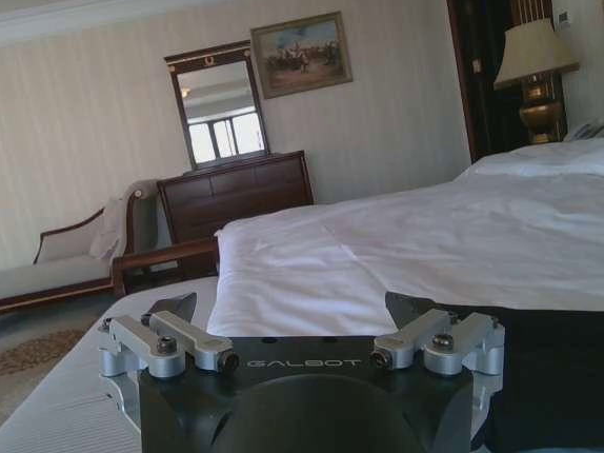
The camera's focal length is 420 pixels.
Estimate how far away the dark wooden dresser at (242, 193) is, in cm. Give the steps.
Physical span ≈ 112.9 cm
Endpoints: (166, 212), (308, 177)
Span in pixels = √((308 - 166)² + (212 - 177)²) = 146 px
Depth = focal length × physical span / span in pixels = 420 × 112.9 / 146 = 324.8 cm
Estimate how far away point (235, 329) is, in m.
0.629
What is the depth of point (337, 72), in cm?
365.6
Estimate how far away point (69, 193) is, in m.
3.607
